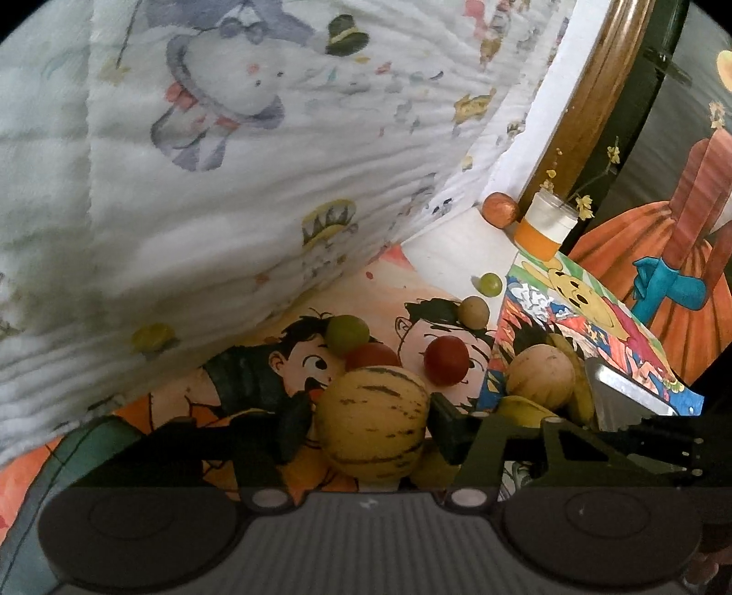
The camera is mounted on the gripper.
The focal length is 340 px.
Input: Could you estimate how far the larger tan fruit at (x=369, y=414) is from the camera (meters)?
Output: It's about 0.127 meters away.
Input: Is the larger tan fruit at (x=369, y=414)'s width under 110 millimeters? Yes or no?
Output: Yes.
